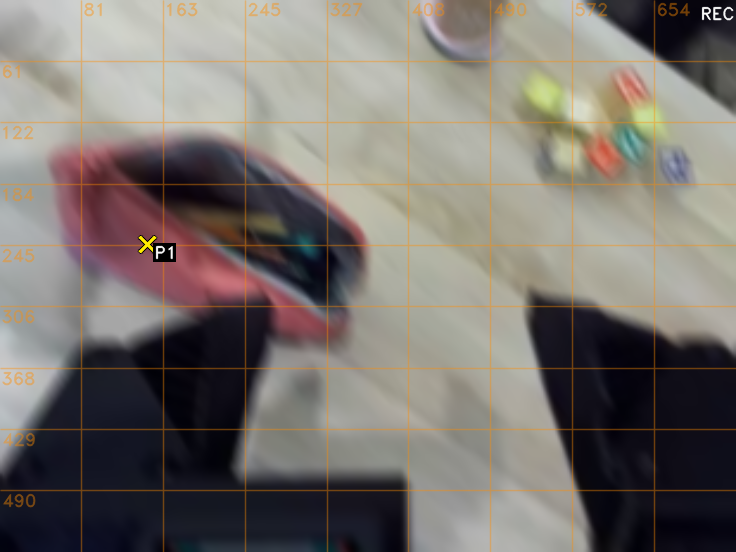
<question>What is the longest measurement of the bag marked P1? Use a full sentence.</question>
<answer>Measured along its longest side, the bag marked P1 is about 0.226 m.</answer>
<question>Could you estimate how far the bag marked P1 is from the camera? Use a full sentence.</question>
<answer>From the lens, the bag marked P1 is about 0.366 m away.</answer>
